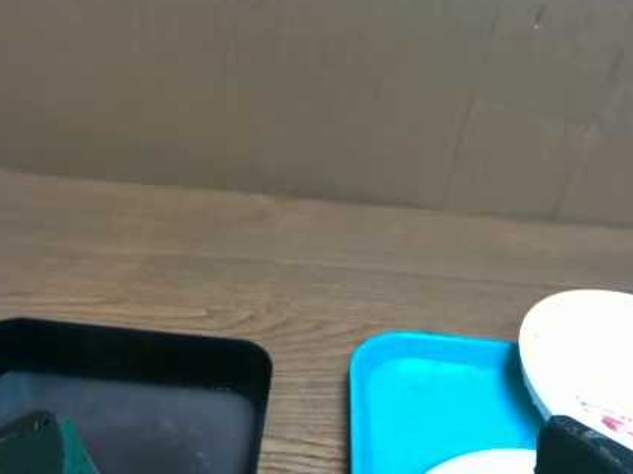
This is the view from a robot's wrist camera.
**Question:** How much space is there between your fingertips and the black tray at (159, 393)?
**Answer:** Measured from the fingertips, the black tray at (159, 393) is 24.5 cm away.

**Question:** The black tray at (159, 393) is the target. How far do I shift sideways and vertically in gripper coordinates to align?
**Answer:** To line the gripper up with the black tray at (159, 393) in its own frame, it should move 9.1 cm to the left and 14.3 cm down.

